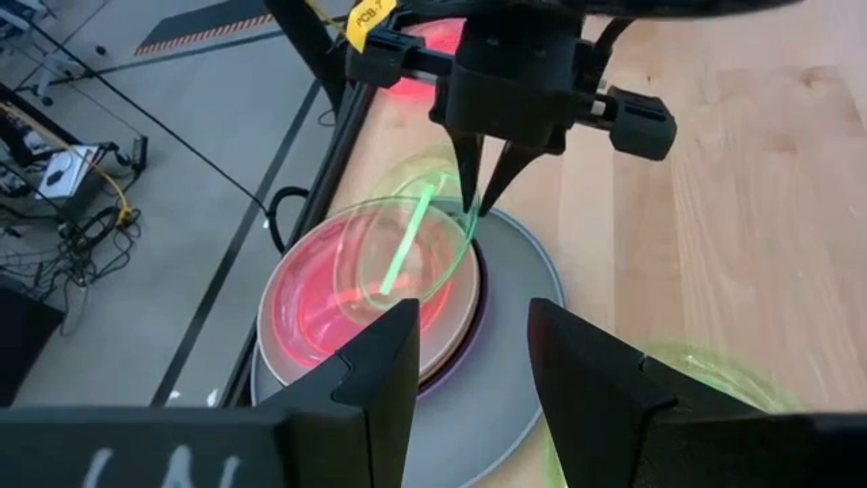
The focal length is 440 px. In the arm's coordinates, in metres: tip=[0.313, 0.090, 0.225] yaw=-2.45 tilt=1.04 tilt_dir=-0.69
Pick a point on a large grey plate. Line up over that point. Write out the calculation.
Large grey plate: pixel (477, 408)
Where the gripper would land: (564, 483)
Offset right in the picture ≈ -0.051 m
Offset up in the picture ≈ 0.049 m
Picture right, in the arm's axes = (cos(yaw), sin(yaw)) = (cos(-2.45), sin(-2.45)) = (-0.770, -0.638)
Picture up, in the arm's axes = (-sin(yaw), cos(yaw)) = (0.638, -0.770)
Move = offset right × picture right + offset up × picture up = -0.051 × (-0.770, -0.638) + 0.049 × (0.638, -0.770) = (0.071, -0.005) m
Target = tip + move = (0.313, 0.090) + (0.071, -0.005) = (0.384, 0.085) m
Distance to move = √(0.071² + (-0.005)²) = 0.071 m
Lined up before the move (within 0.02 m)? 0.071 ≥ 0.02, so no
